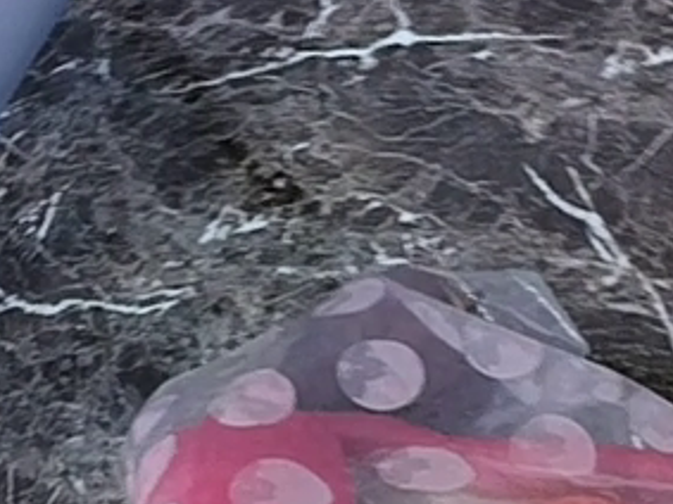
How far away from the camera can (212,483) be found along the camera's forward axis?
8.44 inches

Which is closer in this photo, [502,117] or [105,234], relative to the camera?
[502,117]

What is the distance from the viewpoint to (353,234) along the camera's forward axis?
1.446 feet

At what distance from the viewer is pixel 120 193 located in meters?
0.534

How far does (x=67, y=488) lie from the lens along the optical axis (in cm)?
43.5

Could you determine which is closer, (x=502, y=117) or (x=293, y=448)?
(x=293, y=448)

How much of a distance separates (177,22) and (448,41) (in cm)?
23.3

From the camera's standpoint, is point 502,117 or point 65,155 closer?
point 502,117

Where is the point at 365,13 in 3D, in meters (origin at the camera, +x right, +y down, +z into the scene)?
(0.021, -0.156, 0.519)

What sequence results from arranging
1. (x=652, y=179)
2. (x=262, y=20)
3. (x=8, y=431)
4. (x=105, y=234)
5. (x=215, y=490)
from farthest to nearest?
(x=262, y=20) > (x=105, y=234) > (x=8, y=431) > (x=652, y=179) > (x=215, y=490)

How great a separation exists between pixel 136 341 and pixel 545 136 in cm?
25.8

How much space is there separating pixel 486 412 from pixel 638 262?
16.6cm

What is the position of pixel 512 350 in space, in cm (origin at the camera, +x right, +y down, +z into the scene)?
(5.6, 3.1, 25.2)

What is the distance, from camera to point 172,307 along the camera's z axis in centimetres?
46.8

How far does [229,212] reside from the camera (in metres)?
0.485

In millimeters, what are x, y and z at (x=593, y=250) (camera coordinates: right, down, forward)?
(123, -1, 379)

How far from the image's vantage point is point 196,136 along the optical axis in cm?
52.9

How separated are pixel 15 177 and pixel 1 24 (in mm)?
186

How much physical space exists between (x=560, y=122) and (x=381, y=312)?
0.207 m

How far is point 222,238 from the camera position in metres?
0.477

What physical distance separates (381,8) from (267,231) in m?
0.170

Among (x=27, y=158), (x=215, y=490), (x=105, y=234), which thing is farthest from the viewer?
(x=27, y=158)

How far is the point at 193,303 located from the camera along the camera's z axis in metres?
0.463
